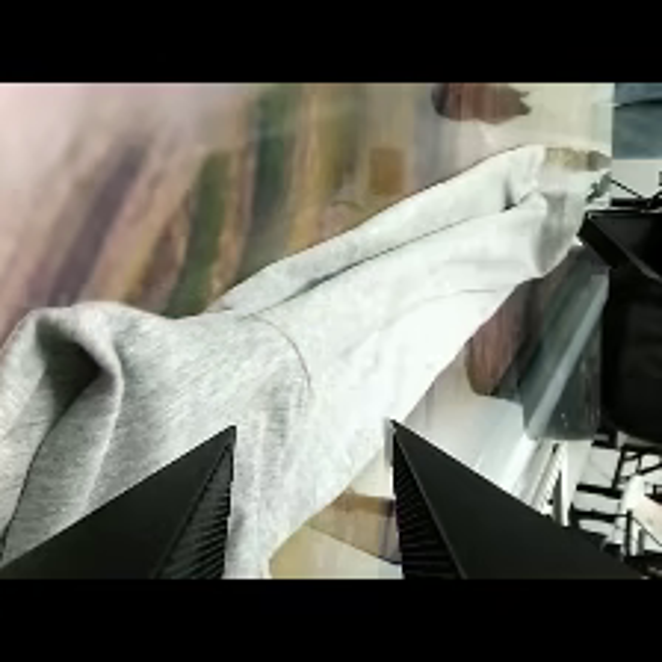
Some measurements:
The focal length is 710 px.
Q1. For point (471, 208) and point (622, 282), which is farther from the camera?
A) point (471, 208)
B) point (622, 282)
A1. B) point (622, 282)

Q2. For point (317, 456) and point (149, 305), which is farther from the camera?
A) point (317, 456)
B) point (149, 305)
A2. A) point (317, 456)

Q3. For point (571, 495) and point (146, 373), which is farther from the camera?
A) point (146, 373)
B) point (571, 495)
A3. B) point (571, 495)

